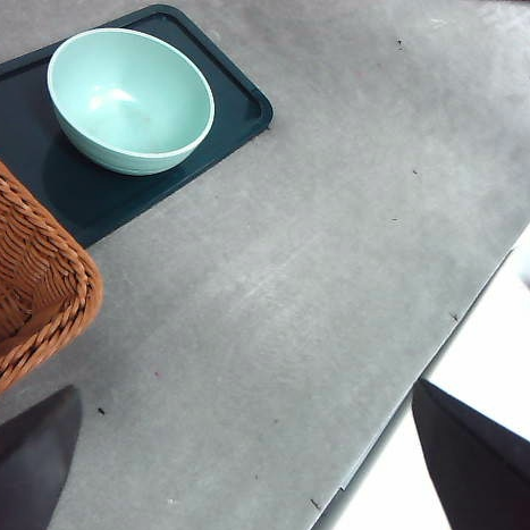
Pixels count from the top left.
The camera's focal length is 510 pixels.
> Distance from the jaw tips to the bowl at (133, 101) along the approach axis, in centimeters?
35.9 cm
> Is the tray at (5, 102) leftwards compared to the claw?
yep
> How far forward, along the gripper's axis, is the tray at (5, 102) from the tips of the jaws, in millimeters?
322 mm
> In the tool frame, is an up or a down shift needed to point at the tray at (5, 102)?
up
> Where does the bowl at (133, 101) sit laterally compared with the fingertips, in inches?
3.9 in to the left
